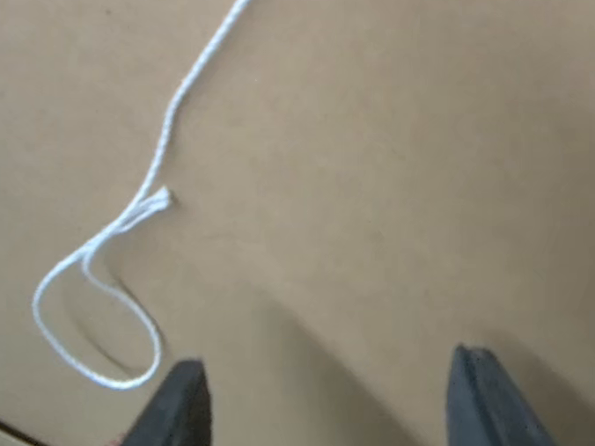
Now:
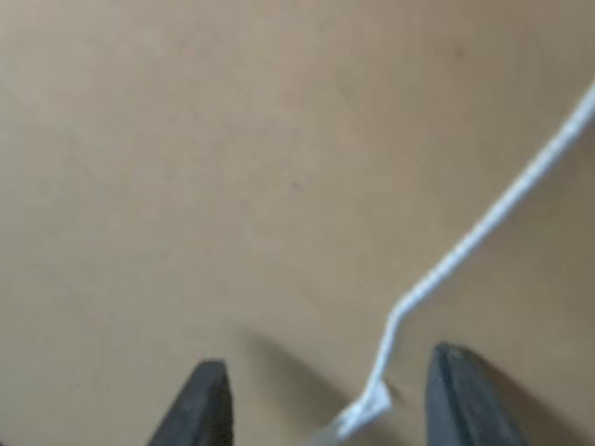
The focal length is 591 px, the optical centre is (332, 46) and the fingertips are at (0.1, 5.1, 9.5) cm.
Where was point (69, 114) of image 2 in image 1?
out of view
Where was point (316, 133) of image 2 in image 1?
out of view
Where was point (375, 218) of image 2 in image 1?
[174, 40]
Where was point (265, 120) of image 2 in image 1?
out of view
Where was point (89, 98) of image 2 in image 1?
out of view
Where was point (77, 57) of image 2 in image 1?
out of view
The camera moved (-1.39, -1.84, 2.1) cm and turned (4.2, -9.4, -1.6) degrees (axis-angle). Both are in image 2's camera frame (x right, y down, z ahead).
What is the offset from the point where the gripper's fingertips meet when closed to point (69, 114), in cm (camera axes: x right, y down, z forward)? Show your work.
Same point in image 1: out of view, so can't triangulate
Depth by eye ≈ 9.2 cm
Right of the camera = (x - centre x) * depth / focal length = (69 - 332) * 9.2 / 591 = -4.1 cm
Down from the camera = (y - centre y) * depth / focal length = (114 - 46) * 9.2 / 591 = 1.1 cm
From the fingertips = (right, down, depth) - fingertips = (-4.1, 1.1, 9.2) - (0.1, 5.1, 9.5) = (-4.2, -4.0, -0.3) cm
Between the fingers? no
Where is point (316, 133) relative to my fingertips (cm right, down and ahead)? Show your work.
Same point in image 1: out of view, so can't triangulate
Depth by eye ≈ 7.7 cm
Right of the camera = (x - centre x) * depth / focal length = (316 - 332) * 7.7 / 591 = -0.2 cm
Down from the camera = (y - centre y) * depth / focal length = (133 - 46) * 7.7 / 591 = 1.1 cm
From the fingertips = (right, down, depth) - fingertips = (-0.2, 1.1, 7.7) - (0.1, 5.1, 9.5) = (-0.3, -4.0, -1.8) cm
Between the fingers? no
